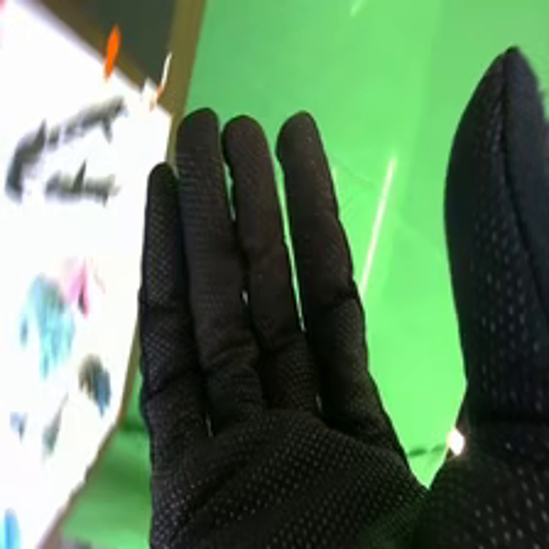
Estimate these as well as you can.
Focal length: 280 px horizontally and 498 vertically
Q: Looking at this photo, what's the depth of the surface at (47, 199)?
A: The camera is 229 mm from the surface at (47, 199).
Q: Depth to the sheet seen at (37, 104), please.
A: Estimated at 201 mm.
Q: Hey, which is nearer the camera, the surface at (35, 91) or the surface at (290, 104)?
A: Should be the surface at (35, 91).
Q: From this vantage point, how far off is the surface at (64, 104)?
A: Depth: 229 mm.
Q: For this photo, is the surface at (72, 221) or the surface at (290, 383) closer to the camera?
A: It looks like the surface at (290, 383) is nearer.
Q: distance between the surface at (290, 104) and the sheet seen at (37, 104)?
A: It's about 454 mm.
